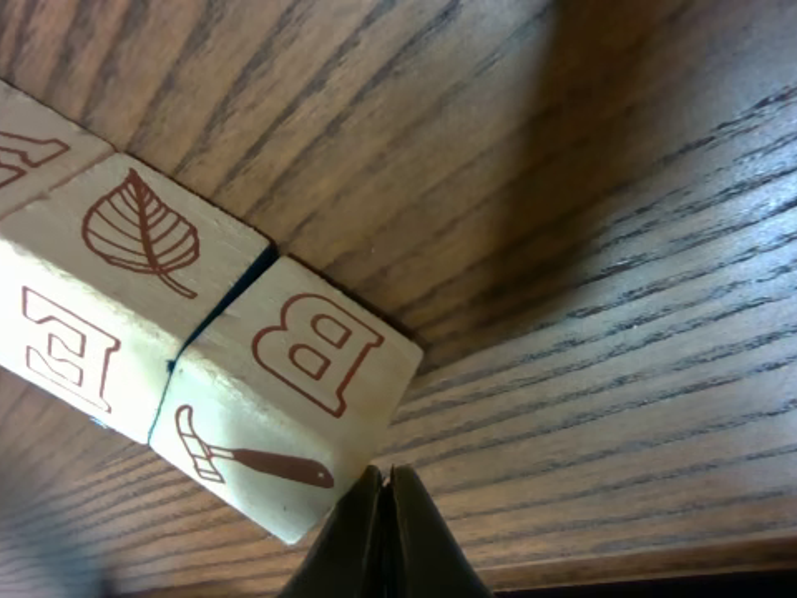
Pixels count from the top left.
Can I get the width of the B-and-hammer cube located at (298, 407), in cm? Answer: 3.2cm
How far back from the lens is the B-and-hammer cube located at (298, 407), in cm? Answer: 8.0cm
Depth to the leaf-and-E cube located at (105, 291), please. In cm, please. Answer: 7.9cm
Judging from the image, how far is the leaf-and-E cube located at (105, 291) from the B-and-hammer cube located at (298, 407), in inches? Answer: 1.3in
